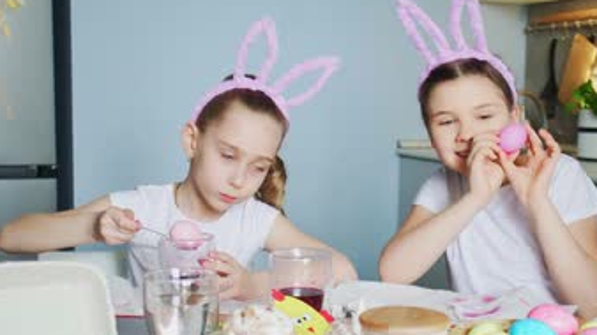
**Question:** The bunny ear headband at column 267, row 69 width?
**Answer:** I'd put it at 16.8cm.

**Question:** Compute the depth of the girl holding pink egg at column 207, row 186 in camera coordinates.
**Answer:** Roughly 186.5cm.

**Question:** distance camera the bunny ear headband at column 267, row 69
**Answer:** It's roughly 174.7cm from the lens.

